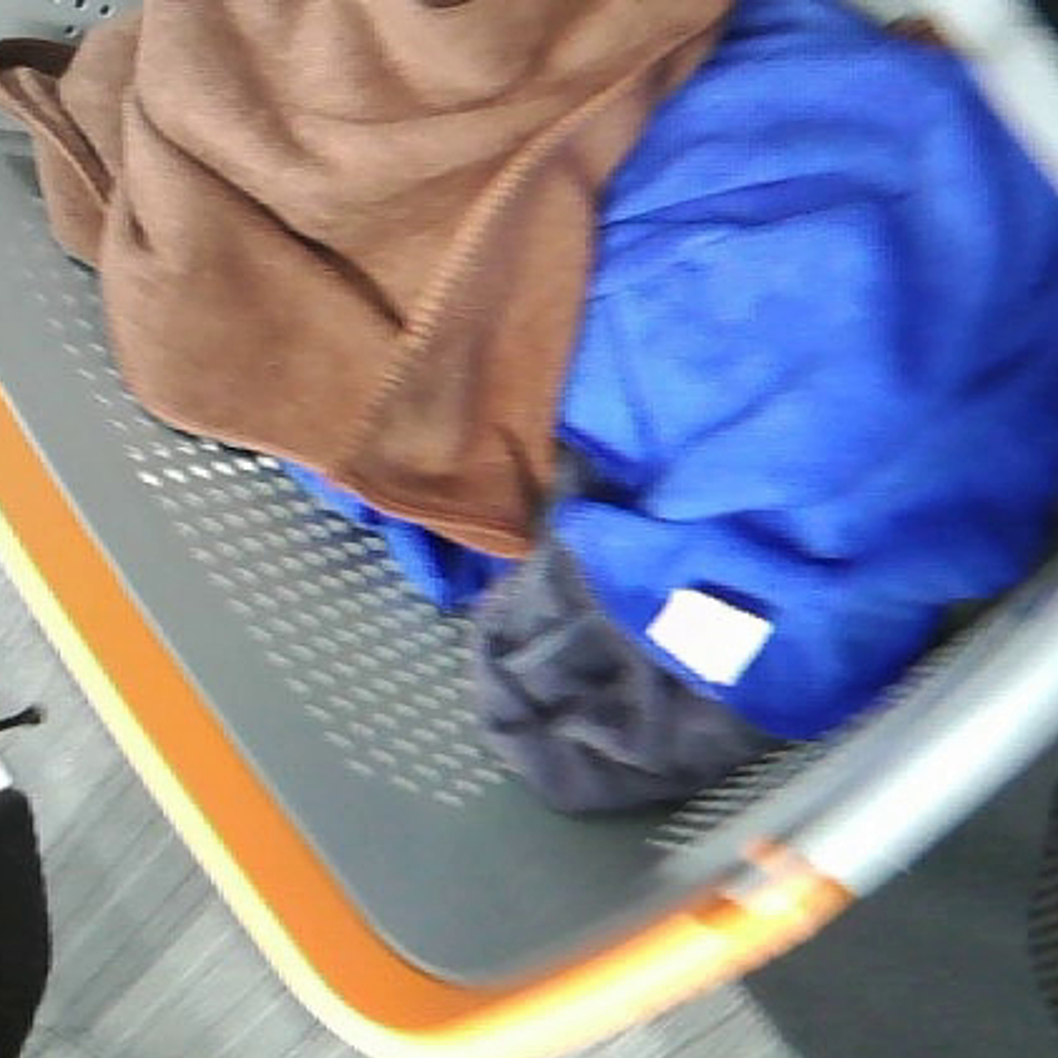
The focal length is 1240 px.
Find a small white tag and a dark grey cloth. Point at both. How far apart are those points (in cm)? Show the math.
Small white tag: pixel (709, 637), depth: about 36.0 cm
Dark grey cloth: pixel (571, 707), depth: about 38.6 cm
Difference across the image: about 4.6 cm
Depth difference = 38.6 - 36.0 = 2.6 cm
Straight-line distance = sqrt(difference across the image^2 + depth difference^2) = sqrt(4.6^2 + 2.6^2) = 5.3 cm
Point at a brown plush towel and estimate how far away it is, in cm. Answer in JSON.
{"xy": [348, 252], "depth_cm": 39.1}
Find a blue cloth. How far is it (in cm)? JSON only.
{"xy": [848, 378], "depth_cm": 31.6}
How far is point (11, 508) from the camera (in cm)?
35.2
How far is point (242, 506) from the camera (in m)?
0.41
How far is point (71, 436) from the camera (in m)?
0.38
